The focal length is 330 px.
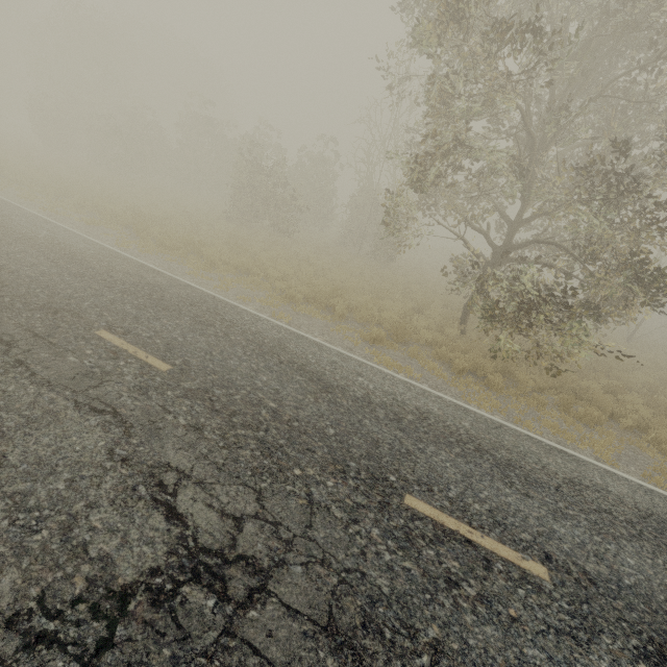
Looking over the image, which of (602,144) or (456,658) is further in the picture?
(602,144)

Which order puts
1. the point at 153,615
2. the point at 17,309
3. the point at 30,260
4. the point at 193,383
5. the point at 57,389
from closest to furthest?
the point at 153,615 → the point at 57,389 → the point at 193,383 → the point at 17,309 → the point at 30,260

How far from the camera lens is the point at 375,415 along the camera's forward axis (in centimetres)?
591

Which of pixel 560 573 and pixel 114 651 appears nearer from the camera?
pixel 114 651

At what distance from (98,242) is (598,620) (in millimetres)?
13798

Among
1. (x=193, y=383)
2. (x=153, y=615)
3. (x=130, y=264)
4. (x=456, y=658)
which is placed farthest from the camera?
(x=130, y=264)

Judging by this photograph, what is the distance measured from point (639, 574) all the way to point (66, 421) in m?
7.42

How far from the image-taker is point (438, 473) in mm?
4957

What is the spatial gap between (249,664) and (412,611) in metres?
1.51

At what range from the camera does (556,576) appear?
3.89m

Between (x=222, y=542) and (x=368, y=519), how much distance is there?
1634mm

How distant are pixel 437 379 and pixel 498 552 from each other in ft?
15.8

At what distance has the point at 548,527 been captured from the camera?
4.58 meters

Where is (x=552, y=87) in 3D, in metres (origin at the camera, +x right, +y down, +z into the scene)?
(6.66, -7.48, 10.12)

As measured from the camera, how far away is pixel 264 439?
461 cm

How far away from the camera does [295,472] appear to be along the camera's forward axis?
423 cm

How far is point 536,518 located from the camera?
468 cm

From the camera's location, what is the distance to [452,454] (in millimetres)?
5480

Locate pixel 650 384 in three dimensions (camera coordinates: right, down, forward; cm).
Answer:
(1243, 198, 1306)

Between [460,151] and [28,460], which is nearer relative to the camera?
[28,460]

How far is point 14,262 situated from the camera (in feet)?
24.3

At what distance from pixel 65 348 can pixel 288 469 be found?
4.02 meters

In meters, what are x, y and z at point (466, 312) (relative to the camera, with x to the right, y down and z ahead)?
(5.05, -0.81, 12.67)
